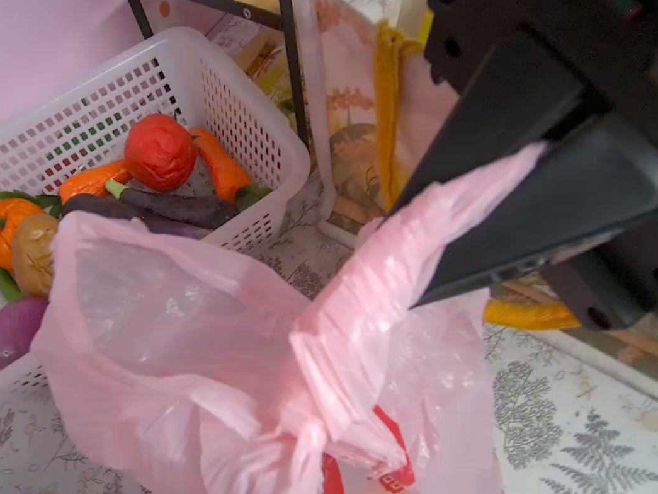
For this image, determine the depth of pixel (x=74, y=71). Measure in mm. About 484 mm.
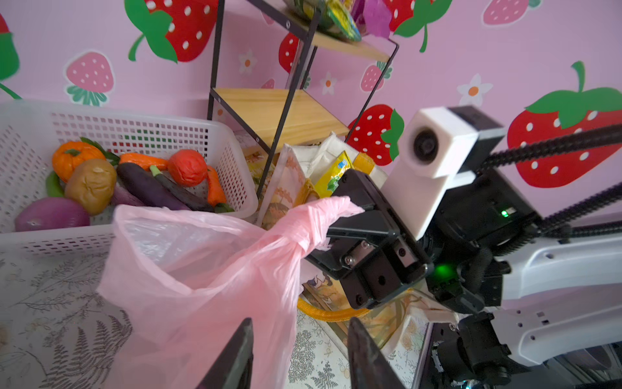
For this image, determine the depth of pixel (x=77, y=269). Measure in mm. About 323 mm.
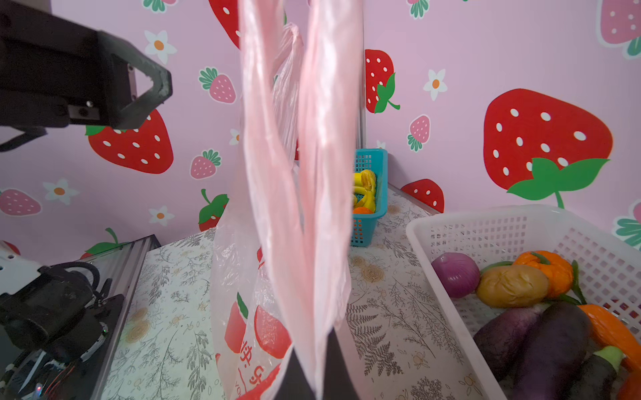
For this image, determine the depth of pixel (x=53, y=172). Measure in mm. About 529 mm.
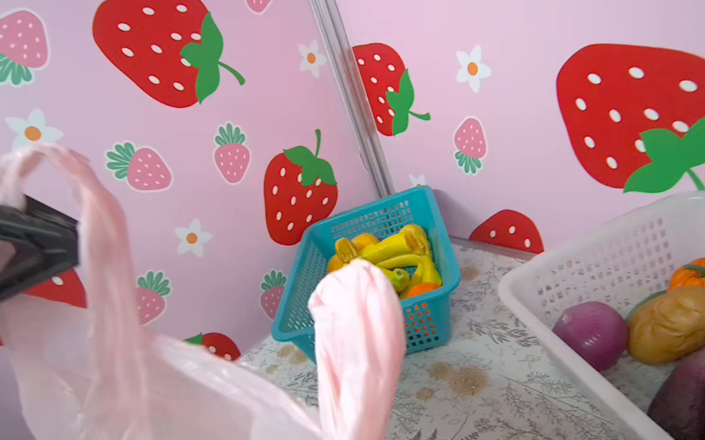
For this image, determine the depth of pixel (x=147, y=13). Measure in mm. About 636 mm.
